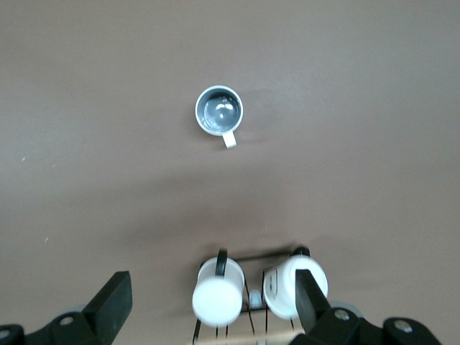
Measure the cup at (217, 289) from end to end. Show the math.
True size ≈ 13.0 cm
Opposite edges: (215, 326), (221, 249)
Apparent size = sqrt((221 - 215)^2 + (326 - 249)^2) = 77 px
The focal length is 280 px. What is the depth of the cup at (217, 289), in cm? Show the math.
Distance = focal length * true size / apparent size = 280 * 13.0 / 77 = 47.3 cm
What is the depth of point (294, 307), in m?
0.478
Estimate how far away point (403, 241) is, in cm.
60.4
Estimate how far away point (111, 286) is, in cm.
13.1
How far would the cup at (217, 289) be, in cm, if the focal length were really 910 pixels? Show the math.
Distance = focal length * true size / apparent size = 910 * 13.0 / 77 = 153.6 cm
